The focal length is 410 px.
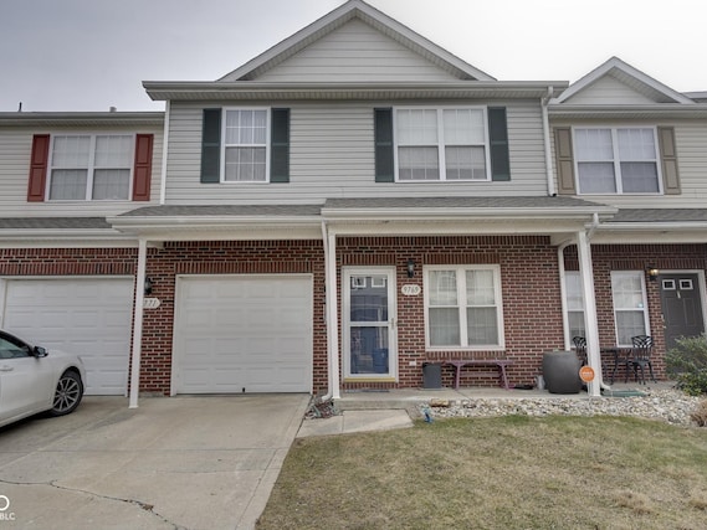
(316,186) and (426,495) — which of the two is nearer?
(426,495)

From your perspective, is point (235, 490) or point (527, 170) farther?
point (527, 170)

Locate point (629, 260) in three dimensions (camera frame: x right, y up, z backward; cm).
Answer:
(545, 10, -816)

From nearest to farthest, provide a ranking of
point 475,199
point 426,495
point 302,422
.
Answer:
point 426,495 < point 302,422 < point 475,199

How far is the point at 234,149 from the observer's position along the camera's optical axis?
8018mm

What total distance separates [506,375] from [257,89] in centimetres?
694

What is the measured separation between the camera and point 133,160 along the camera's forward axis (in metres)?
8.39

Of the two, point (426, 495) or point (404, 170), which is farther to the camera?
point (404, 170)

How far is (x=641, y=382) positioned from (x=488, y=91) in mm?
6088

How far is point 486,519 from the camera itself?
3.02 m

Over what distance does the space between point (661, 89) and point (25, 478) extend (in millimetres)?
12413

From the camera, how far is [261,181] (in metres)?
7.91

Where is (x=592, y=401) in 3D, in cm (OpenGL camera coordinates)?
(361, -207, -625)

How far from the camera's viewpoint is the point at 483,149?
807 cm

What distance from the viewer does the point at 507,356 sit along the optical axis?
7.45 meters

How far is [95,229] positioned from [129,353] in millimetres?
2290

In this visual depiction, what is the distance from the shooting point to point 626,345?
8054mm

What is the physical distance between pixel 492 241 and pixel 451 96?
2.93m

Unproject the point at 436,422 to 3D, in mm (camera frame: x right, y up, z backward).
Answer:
(1098, -2081, -5460)

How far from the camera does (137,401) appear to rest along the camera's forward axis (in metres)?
6.53

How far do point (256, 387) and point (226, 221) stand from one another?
3101mm

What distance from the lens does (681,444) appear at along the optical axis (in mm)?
4535

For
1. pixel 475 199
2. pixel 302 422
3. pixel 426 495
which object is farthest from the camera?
pixel 475 199
